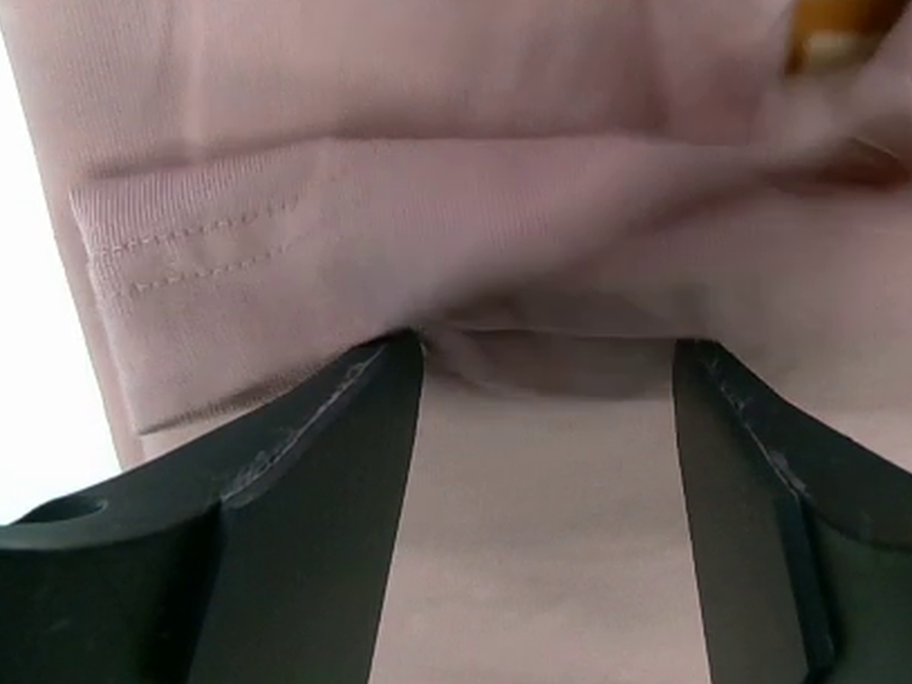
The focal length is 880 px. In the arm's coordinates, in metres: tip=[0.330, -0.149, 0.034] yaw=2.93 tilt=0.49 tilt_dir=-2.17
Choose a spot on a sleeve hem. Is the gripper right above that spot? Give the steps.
Sleeve hem: at (184, 236)
Going straight down, the gripper lands at: (543, 342)
Offset right in the image ≈ -0.055 m
Offset up in the image ≈ 0.024 m
Image right, in the arm's axes = (cos(yaw), sin(yaw)) = (cos(2.93), sin(2.93)) = (-0.978, 0.210)
Image up, in the arm's axes = (-sin(yaw), cos(yaw)) = (-0.210, -0.978)
Move = offset right × image right + offset up × image up = -0.055 × (-0.978, 0.210) + 0.024 × (-0.210, -0.978) = (0.049, -0.035) m
New position = tip + move = (0.330, -0.149) + (0.049, -0.035) = (0.379, -0.184) m
Length of the move = √(0.049² + (-0.035)²) = 0.060 m
Lined up (within 0.02 m)? 0.060 ≥ 0.02, so no
